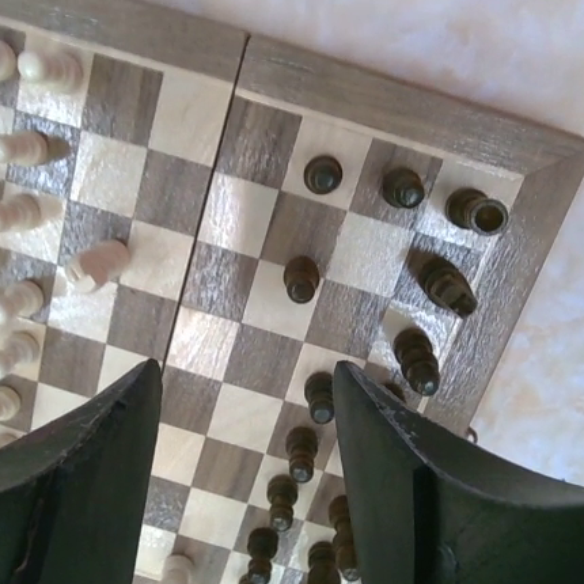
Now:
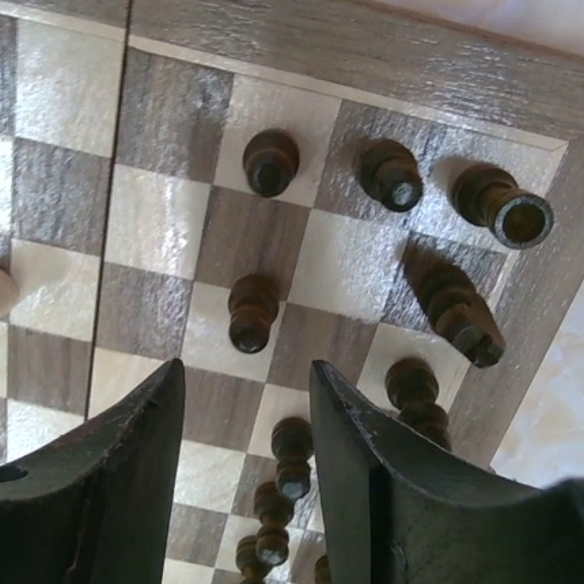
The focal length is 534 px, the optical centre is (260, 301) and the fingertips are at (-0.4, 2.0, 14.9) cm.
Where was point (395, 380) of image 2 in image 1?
[401, 342]
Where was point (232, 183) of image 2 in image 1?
[294, 190]
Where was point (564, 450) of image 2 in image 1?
[532, 425]
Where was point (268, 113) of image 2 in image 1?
[323, 144]
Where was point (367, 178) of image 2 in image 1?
[387, 190]
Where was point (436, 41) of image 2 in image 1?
[436, 104]
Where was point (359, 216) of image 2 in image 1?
[380, 218]
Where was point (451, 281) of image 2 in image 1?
[443, 265]
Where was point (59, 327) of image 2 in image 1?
[155, 289]
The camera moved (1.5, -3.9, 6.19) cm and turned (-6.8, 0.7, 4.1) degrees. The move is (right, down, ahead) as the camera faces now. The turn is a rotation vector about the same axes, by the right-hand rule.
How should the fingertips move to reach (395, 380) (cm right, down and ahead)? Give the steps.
Same point in image 1: (401, 342)
Lens distortion: small
Without the rotation = (401, 342) rotated by (6.8, -0.7, -4.1) degrees = (394, 269)
Disparity in y = 269 − 380 = -111 px
Pixels from centre = 269 − 301 = -32 px
Depth = (focal length × move down − pixels from centre × move ahead) ÷ disparity = (534 × (-3.9) − (-32) × 6.19) ÷ (-111) = (-2082.6 − (-198.08)) ÷ (-111) = -1884.52 ÷ (-111) = 17.0 cm
Right of the camera = (x − centre x) × depth ÷ focal length = (395 − 260) × 17.0 ÷ 534 = 4.3 cm
Down from the camera = (y − centre y) × depth ÷ focal length = (380 − 301) × 17.0 ÷ 534 = 2.5 cm
From the fingertips = (right, down, depth) − fingertips = (4.3, 2.5, 17.0) − (-0.4, 2.0, 14.9) = (4.7, 0.5, 2.1) cm
Would closing now pinch that exact spot? maybe
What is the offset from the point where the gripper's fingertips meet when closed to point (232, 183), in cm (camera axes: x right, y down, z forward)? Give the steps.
Same point in image 1: (294, 190)
Lens distortion: small
Without the rotation = (294, 190) rotated by (6.8, -0.7, -4.1) degrees = (278, 120)
Disparity in y = 120 − 183 = -63 px
Pixels from centre = 120 − 301 = -181 px
Depth = (focal length × move down − pixels from centre × move ahead) ÷ disparity = (534 × (-3.9) − (-181) × 6.19) ÷ (-63) = (-2082.6 − (-1120.39)) ÷ (-63) = -962.21 ÷ (-63) = 15.3 cm
Right of the camera = (x − centre x) × depth ÷ focal length = (232 − 260) × 15.3 ÷ 534 = -0.8 cm
Down from the camera = (y − centre y) × depth ÷ focal length = (183 − 301) × 15.3 ÷ 534 = -3.4 cm
From the fingertips = (right, down, depth) − fingertips = (-0.8, -3.4, 15.3) − (-0.4, 2.0, 14.9) = (-0.4, -5.4, 0.4) cm
Would closing now pinch that exact spot? no
